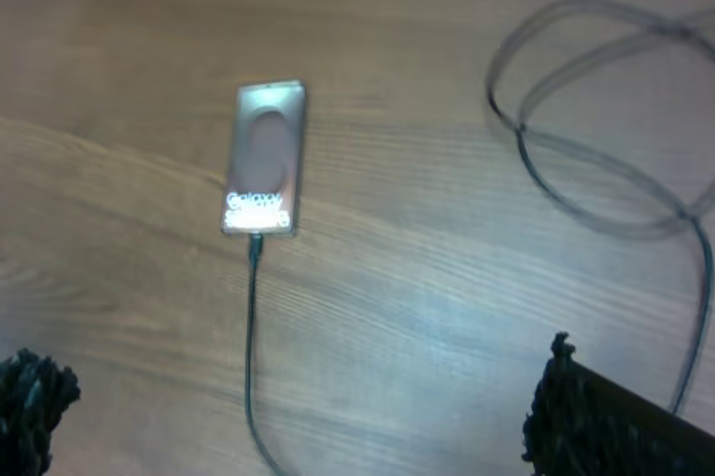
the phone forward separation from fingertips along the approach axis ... 0.390 metres
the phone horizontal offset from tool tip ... left 0.041 metres
